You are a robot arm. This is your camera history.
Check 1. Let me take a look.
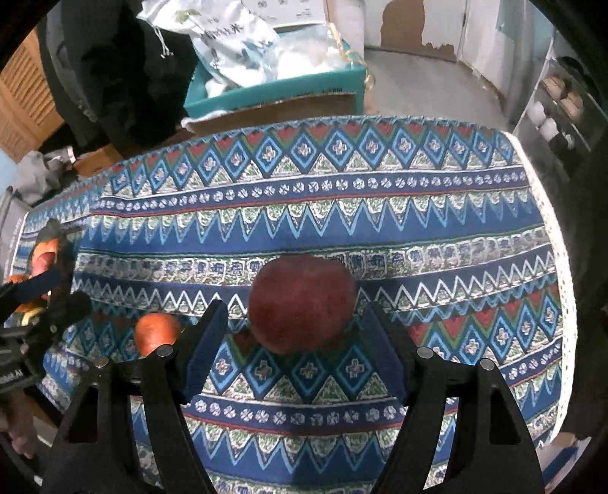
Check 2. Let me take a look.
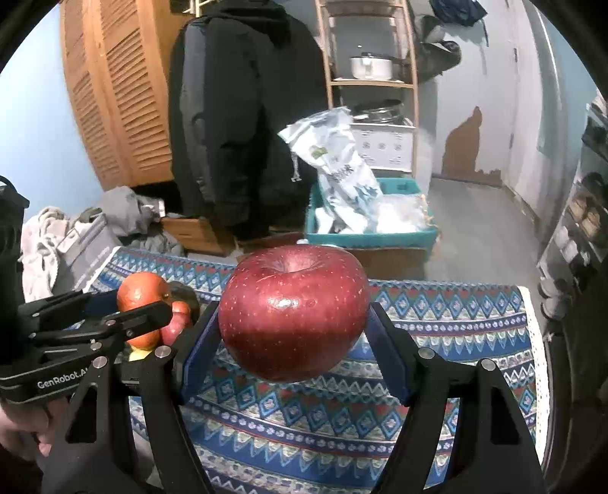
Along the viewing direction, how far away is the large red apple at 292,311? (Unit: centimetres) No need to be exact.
9 centimetres
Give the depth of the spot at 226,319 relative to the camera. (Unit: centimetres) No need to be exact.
10 centimetres
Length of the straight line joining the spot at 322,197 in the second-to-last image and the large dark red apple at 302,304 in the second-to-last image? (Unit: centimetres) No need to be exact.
12 centimetres
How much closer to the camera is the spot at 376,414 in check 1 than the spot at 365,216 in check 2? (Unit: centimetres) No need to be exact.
48 centimetres
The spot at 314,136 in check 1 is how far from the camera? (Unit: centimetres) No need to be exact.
23 centimetres
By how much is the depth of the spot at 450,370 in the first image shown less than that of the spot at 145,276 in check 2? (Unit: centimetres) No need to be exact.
8 centimetres
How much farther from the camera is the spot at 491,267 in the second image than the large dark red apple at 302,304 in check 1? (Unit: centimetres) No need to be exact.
67 centimetres
